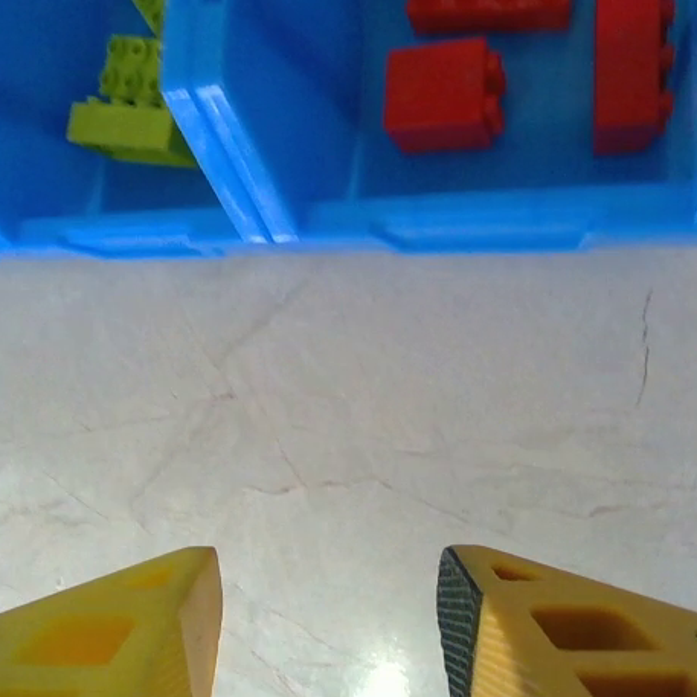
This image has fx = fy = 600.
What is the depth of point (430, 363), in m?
0.262
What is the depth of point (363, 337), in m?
0.274
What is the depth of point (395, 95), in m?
0.233
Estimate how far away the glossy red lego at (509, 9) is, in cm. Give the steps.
Actual size ~ 6.3 cm
Opposite edges: (407, 9), (571, 9)
Size in pixels = 571 - 407 = 164 px
Distance from the camera = focal length * actual size / size in pixels = 600 * 6.3 / 164 = 23.0 cm
